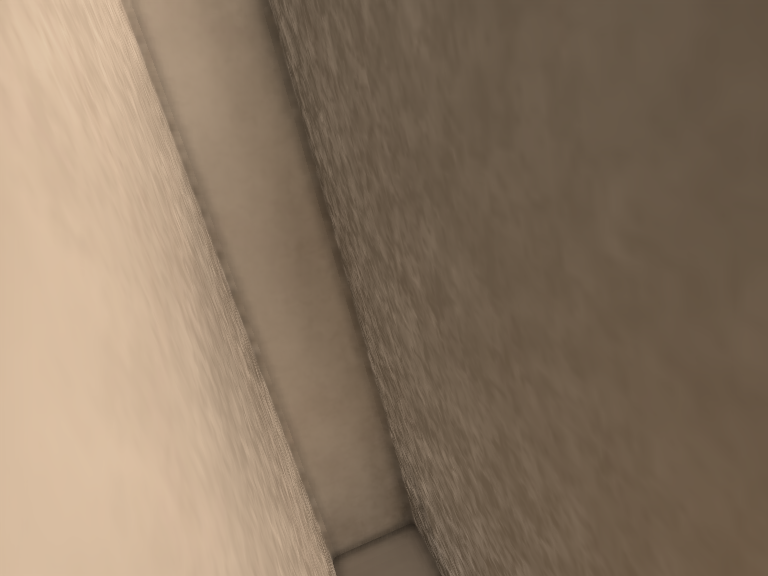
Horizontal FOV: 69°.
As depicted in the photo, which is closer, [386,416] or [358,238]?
[358,238]

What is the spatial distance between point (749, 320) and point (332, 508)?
158.6 cm

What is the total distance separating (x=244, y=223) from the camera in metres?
1.322

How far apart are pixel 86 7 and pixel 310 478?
1.332 meters

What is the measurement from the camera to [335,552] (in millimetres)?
1730

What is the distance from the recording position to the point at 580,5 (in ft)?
0.971

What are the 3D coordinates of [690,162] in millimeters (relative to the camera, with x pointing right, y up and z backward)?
(143, 58, -261)

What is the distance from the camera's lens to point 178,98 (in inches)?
47.02

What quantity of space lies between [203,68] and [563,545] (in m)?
1.109

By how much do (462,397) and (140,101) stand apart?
615 mm

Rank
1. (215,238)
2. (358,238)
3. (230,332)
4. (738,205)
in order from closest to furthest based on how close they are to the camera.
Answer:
(738,205) < (230,332) < (358,238) < (215,238)

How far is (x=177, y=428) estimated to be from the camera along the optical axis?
1.135 ft

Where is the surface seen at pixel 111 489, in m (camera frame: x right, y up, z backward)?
(-0.102, -0.076, -0.211)

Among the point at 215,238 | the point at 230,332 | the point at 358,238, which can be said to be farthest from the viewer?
the point at 215,238

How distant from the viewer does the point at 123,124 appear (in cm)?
56.0

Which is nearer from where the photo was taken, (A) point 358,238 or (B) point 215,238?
(A) point 358,238

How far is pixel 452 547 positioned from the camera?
1255mm

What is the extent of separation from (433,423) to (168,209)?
58.5 cm

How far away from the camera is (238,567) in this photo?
0.381 meters

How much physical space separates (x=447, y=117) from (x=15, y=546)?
17.80 inches

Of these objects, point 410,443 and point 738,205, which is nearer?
point 738,205

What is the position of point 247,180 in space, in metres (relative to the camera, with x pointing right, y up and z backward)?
(-0.314, 0.248, -1.292)

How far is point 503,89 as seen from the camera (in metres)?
0.398
